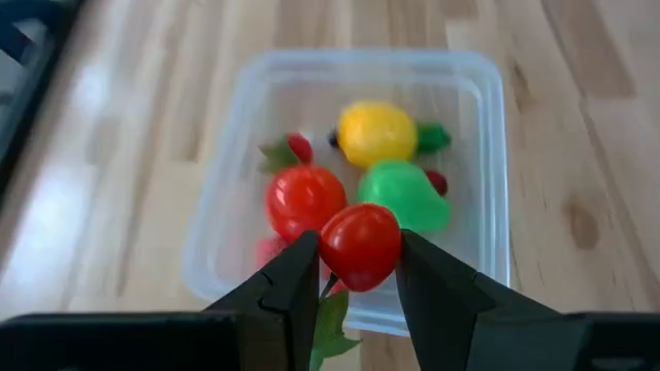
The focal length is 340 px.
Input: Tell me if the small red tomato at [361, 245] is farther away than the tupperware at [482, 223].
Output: Nope.
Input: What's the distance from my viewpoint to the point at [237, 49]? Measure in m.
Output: 0.34
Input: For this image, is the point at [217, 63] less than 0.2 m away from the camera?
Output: Nope.
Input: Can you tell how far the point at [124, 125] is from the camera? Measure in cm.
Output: 32
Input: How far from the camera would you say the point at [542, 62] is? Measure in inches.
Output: 11
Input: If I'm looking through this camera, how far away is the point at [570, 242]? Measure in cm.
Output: 22
